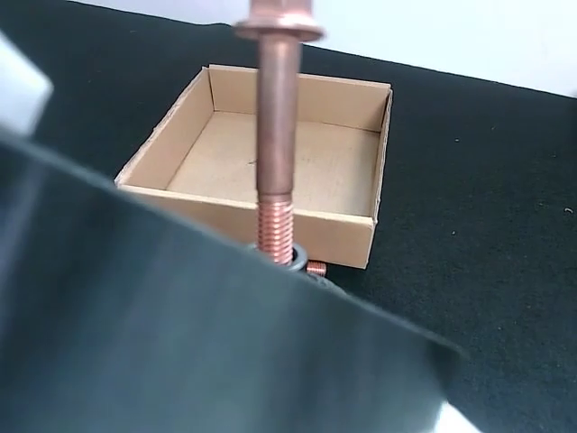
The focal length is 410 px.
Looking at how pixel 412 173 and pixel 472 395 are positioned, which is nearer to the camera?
pixel 472 395

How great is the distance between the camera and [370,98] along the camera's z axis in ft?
1.058

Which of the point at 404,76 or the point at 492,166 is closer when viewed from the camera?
the point at 492,166

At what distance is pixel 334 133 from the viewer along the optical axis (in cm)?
34.6

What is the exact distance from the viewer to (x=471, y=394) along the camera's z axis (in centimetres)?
20.2

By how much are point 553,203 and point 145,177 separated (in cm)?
28.8

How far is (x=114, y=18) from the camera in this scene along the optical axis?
1.674 ft

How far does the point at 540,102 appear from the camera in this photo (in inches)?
15.22

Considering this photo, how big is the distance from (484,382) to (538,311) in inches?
2.34

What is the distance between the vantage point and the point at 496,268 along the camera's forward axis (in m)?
0.255

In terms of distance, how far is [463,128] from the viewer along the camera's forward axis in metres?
0.356

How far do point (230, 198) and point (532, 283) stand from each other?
20.4 centimetres

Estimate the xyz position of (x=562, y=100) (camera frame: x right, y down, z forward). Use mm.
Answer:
(252, -111, 389)

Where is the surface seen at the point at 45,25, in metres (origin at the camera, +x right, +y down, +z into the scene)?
(-0.311, -0.235, 0.498)

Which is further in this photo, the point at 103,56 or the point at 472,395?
the point at 103,56

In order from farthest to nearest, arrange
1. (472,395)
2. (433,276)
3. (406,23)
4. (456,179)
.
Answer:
(406,23) > (456,179) > (433,276) > (472,395)

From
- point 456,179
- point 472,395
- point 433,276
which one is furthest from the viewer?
point 456,179

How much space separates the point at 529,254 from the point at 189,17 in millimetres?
459

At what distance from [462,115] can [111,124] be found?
31.4 centimetres

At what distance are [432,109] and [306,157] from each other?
138 mm

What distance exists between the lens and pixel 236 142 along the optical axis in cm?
33.8

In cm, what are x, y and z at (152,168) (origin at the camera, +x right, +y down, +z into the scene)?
(-10.1, -3.4, 28.3)

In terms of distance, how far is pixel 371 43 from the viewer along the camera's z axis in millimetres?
435
